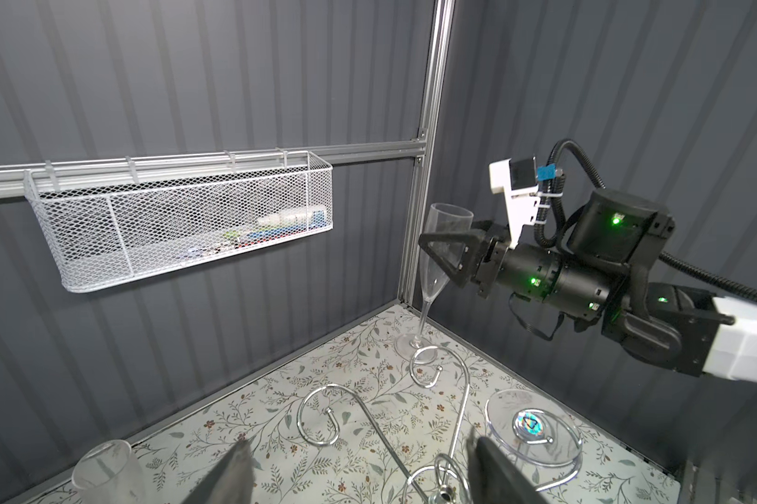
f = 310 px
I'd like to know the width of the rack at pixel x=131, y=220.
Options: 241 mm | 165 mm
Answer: 165 mm
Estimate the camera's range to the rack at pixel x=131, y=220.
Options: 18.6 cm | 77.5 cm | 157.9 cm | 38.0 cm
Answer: 38.0 cm
